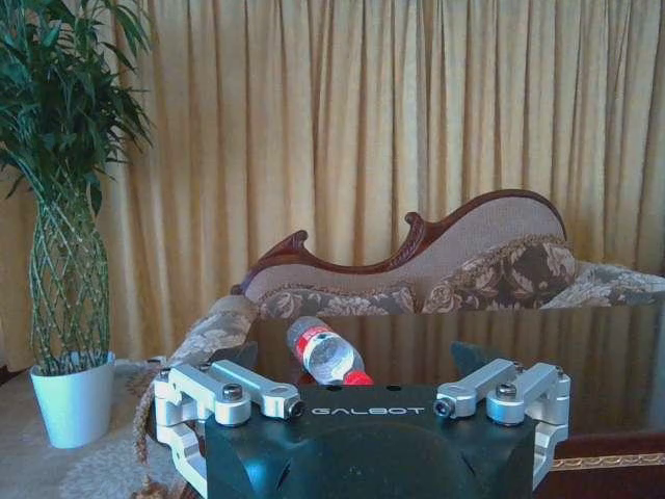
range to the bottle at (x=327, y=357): 53.7 centimeters
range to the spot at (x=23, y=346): 245.0 centimeters
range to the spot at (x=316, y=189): 249.5 centimeters
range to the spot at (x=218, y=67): 235.8 centimeters
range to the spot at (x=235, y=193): 246.0 centimeters
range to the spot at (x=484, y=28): 249.4 centimeters
